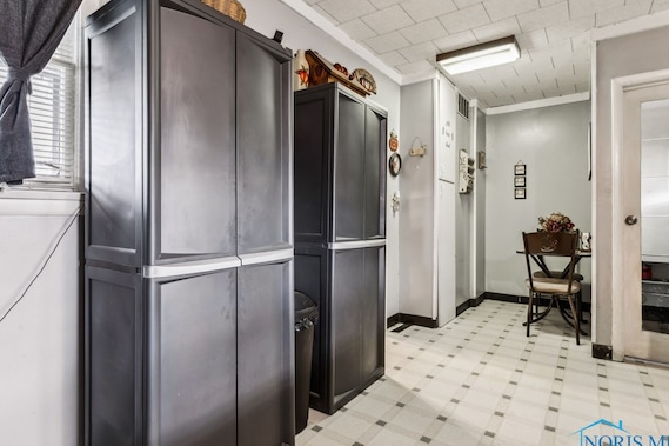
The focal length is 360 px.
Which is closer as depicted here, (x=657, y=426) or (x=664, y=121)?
(x=657, y=426)

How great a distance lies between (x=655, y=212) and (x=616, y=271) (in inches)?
24.5

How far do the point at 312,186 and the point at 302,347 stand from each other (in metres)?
1.05

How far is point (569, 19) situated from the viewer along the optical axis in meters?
3.24

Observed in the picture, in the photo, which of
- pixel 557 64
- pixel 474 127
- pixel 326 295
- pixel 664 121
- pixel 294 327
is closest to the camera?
pixel 294 327

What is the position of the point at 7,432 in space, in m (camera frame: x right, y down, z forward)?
(-1.34, 0.86, 1.43)

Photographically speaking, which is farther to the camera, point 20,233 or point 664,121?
point 664,121

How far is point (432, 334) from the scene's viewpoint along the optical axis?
4.09 metres

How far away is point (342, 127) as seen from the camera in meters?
2.49

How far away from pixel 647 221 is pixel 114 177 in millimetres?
4229

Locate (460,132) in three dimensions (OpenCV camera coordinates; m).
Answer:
(1.76, -1.27, 5.04)

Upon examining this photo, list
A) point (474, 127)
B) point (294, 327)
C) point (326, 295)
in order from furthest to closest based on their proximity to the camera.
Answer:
point (474, 127), point (326, 295), point (294, 327)

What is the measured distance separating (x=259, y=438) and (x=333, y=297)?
93 centimetres

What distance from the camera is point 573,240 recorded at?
385 centimetres

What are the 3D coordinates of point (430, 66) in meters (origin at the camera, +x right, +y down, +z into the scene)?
(1.14, -1.85, 4.25)

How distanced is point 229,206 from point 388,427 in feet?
5.62

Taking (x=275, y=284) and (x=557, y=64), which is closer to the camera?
(x=275, y=284)

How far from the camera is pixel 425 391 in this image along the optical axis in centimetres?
273

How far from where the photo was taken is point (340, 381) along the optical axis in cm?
252

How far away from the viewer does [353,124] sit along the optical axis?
2.60 meters

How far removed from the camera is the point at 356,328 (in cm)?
267

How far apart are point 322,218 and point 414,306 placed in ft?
8.29

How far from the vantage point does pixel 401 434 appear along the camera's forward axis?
2.18 metres
